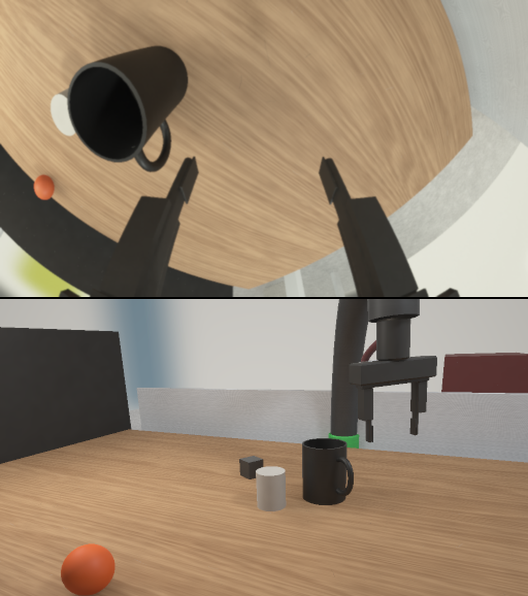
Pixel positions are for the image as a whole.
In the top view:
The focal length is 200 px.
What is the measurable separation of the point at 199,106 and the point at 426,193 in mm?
2165

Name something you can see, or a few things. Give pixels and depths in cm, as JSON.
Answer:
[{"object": "ball", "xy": [48, 186], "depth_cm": 22.9}, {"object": "mug", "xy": [117, 108], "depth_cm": 16.1}]

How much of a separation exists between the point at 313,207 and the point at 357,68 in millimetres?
236

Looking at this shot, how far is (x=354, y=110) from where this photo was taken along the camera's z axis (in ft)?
0.750

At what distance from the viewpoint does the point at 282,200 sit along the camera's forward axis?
0.308 meters

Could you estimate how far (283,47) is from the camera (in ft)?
0.604

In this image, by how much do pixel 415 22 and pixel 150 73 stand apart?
30.2cm

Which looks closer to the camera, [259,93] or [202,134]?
[259,93]

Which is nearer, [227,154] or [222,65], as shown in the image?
[222,65]

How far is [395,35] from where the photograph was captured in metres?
0.174

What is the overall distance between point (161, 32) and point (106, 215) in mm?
390

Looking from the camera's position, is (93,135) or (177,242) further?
(177,242)

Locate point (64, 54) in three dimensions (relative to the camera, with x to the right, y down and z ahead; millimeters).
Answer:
(-272, -128, 144)

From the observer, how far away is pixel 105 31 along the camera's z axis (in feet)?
0.476

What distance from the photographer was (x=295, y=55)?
0.189 m

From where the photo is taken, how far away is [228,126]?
0.230 m

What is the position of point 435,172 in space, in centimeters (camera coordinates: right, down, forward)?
(38.5, 5.5, 31.9)

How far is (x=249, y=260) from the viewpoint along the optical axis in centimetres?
42.5
